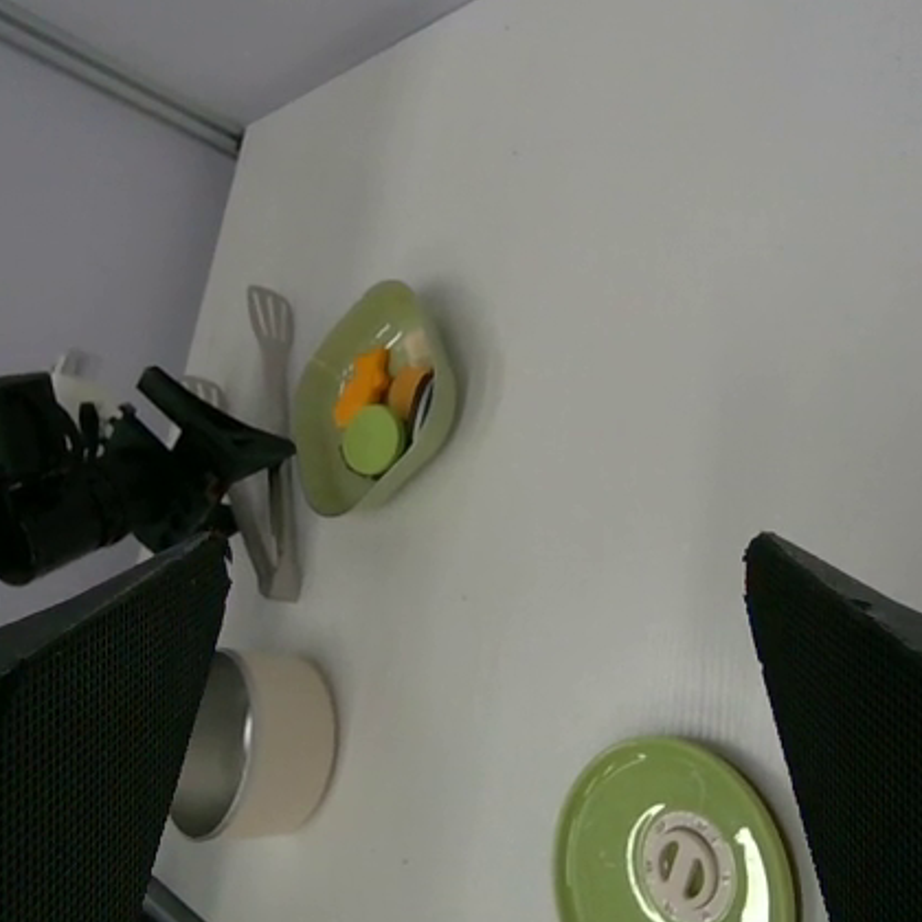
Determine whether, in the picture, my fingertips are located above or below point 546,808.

In the picture, the fingertips are above point 546,808.

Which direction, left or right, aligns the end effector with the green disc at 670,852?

Pretty sure it's right.

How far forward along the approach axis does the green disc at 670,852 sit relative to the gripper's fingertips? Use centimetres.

Roughly 1.3 centimetres.

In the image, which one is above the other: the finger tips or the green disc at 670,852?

In the image, the finger tips are above the green disc at 670,852.

